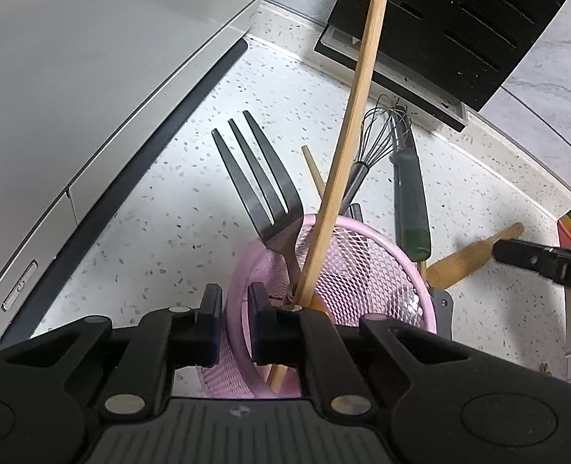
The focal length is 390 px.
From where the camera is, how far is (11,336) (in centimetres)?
16.6

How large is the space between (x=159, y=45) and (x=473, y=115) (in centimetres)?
33.4

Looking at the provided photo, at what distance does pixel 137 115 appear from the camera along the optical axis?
19.7 cm

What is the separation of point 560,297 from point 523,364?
12.3 cm

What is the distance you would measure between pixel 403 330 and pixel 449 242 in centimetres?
26.1

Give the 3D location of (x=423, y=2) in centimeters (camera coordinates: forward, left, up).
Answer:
(25.5, -11.6, 17.8)

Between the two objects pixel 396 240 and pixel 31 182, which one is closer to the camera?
pixel 31 182

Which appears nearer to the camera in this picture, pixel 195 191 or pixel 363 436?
pixel 363 436

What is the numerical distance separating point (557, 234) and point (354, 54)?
0.346 m

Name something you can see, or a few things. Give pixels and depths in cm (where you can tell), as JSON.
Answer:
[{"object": "dark metal fork", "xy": [263, 186], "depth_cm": 28.0}, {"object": "long thin wooden stick", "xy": [361, 88]}]

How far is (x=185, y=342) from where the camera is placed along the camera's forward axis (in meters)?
0.090

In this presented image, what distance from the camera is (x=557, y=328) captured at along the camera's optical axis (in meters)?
0.330

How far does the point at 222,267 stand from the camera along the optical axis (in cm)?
23.8

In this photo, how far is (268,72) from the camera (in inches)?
13.60

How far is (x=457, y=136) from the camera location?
38.7 centimetres

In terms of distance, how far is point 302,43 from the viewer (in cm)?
35.7

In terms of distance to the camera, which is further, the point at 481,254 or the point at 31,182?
the point at 481,254

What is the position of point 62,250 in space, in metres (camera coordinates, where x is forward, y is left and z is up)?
(0.201, 0.131, -0.013)
